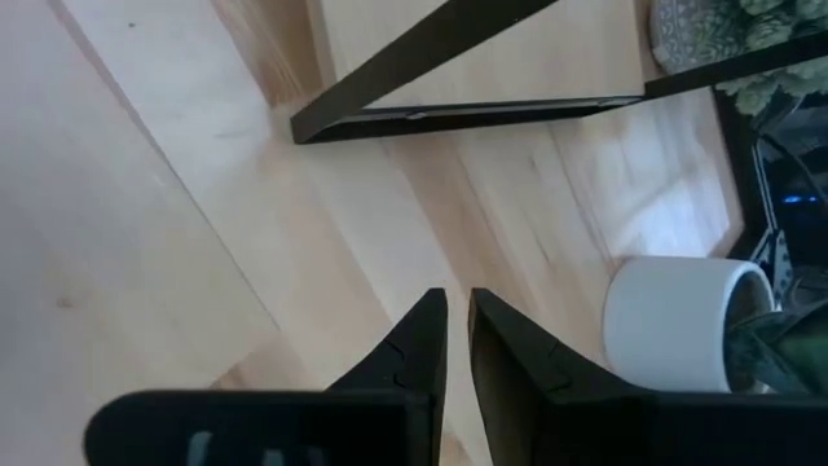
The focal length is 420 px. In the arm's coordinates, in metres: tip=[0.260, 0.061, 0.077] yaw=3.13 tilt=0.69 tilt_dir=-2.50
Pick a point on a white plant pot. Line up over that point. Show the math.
White plant pot: pixel (679, 324)
Spot straight below the gripper: (330, 281)
Gap right in the image ≈ 0.205 m
Gap up in the image ≈ -0.031 m
Image right, in the arm's axes = (cos(yaw), sin(yaw)) = (cos(3.13), sin(3.13)) = (-1.000, 0.012)
Image up, in the arm's axes = (-sin(yaw), cos(yaw)) = (-0.012, -1.000)
Move = gap right × image right + gap up × image up = 0.205 × (-1.000, 0.012) + (-0.031) × (-0.012, -1.000) = (-0.205, 0.033) m
Target = tip + move = (0.260, 0.061) + (-0.205, 0.033) = (0.055, 0.094) m
Length of the move = √((-0.205)² + 0.033²) = 0.208 m
Lined up to begin with (within 0.02 m)? 0.208 ≥ 0.02, so no
